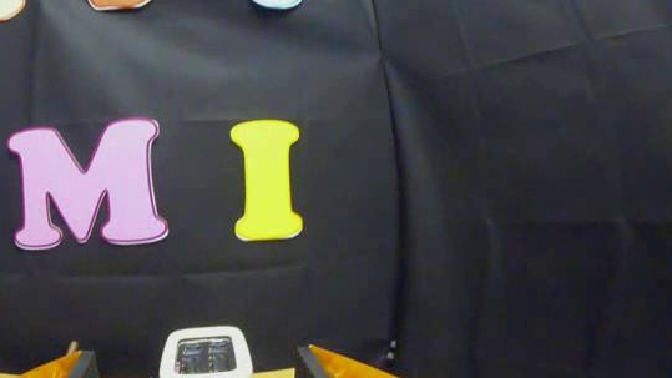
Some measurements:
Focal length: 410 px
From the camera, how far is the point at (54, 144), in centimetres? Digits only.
75
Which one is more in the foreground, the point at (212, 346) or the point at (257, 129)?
point at (212, 346)
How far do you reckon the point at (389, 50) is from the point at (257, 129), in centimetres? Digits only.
49
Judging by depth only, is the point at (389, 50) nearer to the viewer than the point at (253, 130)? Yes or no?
No.
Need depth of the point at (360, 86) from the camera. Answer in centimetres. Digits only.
109
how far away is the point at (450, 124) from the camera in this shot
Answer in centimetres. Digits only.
99
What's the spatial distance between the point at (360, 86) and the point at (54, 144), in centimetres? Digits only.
82
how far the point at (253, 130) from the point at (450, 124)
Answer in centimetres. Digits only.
50
